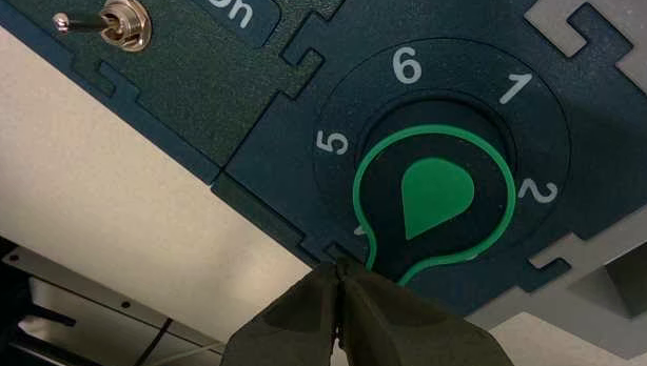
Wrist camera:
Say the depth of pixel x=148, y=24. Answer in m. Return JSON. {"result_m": 0.134}
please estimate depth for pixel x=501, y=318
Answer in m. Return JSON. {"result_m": 0.154}
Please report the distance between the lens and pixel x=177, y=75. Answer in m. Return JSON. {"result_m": 0.140}
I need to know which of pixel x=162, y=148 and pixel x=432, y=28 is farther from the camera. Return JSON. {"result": "pixel x=162, y=148"}
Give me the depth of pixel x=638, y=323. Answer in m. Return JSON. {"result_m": 0.141}
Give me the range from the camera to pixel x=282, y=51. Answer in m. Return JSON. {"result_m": 0.129}
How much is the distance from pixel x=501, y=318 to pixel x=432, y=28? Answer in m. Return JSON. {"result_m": 0.099}
